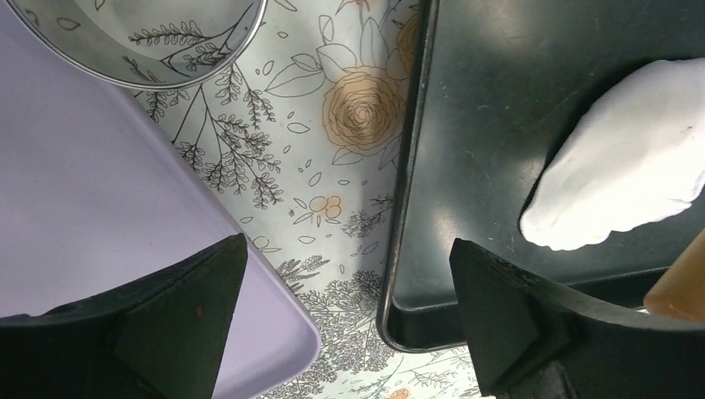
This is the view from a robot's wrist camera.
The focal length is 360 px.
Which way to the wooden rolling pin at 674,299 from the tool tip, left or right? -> right
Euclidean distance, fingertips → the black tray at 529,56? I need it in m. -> 0.128
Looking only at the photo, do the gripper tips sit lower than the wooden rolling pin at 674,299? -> no
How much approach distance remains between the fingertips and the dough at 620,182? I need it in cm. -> 7.3
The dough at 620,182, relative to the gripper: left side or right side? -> right
